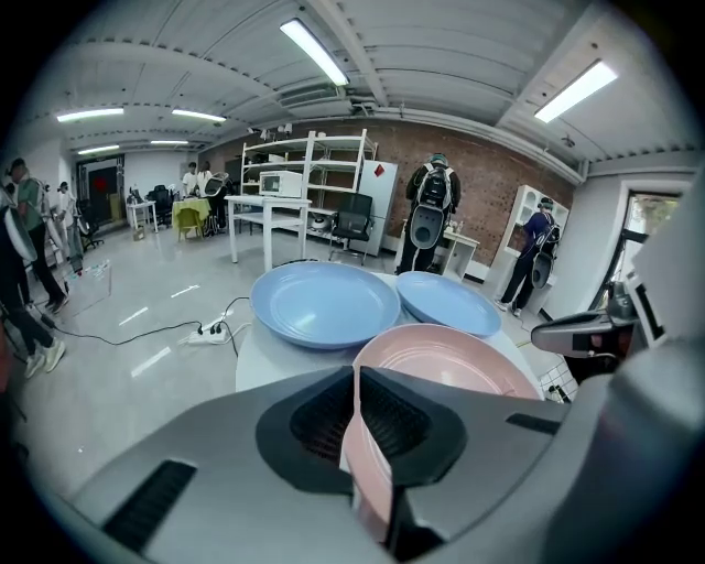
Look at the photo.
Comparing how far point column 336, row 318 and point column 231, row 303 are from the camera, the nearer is point column 336, row 318.
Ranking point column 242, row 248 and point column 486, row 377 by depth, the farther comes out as point column 242, row 248.
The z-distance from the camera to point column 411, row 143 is 7.4 feet.
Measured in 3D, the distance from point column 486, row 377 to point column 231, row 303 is 4.9 feet.
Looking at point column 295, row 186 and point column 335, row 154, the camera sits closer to point column 295, row 186.
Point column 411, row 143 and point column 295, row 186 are 7.3 feet apart.
